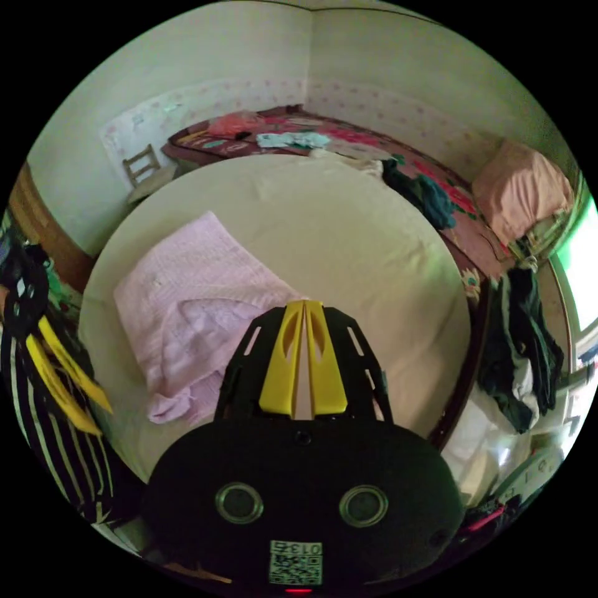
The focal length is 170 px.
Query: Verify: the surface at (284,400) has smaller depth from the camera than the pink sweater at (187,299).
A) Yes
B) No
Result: A) Yes
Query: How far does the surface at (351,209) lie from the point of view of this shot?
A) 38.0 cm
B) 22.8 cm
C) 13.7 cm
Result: A) 38.0 cm
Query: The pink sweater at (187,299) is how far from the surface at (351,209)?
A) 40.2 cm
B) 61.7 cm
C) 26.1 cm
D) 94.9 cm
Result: A) 40.2 cm
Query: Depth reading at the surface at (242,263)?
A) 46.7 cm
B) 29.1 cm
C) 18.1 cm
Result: B) 29.1 cm
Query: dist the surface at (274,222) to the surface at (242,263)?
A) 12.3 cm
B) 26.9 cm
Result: A) 12.3 cm
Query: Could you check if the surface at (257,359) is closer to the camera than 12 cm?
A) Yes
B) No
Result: A) Yes
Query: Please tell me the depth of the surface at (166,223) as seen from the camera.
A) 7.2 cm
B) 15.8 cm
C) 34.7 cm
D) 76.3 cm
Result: C) 34.7 cm
